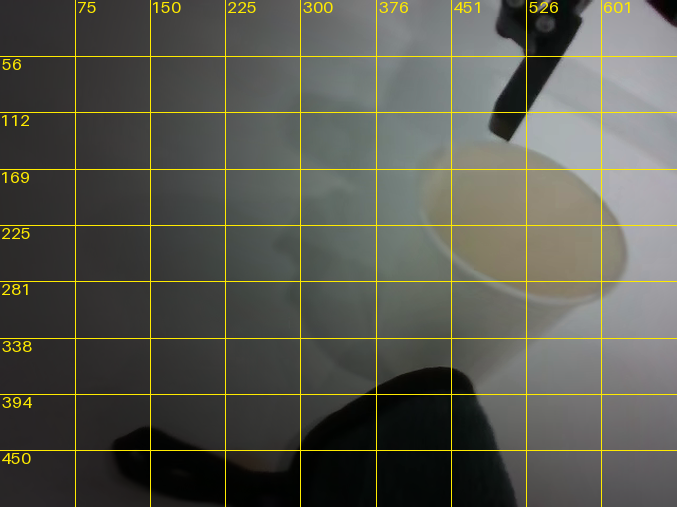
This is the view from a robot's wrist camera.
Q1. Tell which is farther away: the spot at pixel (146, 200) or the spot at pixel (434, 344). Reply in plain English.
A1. That's the spot at pixel (146, 200).

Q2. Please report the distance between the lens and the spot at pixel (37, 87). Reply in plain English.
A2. Its depth is about 29.9 cm.

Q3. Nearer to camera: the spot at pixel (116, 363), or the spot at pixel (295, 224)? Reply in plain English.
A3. The spot at pixel (116, 363) is closest.

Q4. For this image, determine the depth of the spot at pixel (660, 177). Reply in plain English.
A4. It's 39.4 cm away.

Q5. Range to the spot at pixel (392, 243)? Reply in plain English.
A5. 29.9 cm.

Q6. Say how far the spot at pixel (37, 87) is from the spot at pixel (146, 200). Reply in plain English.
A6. Straight line: 8.1 cm.

